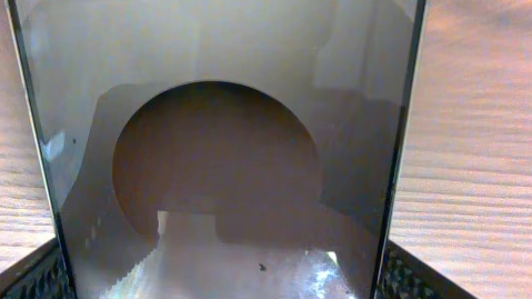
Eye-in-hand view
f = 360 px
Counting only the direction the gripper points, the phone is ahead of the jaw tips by 7 millimeters.
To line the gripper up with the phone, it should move 2 millimeters to the left and 55 millimeters up.
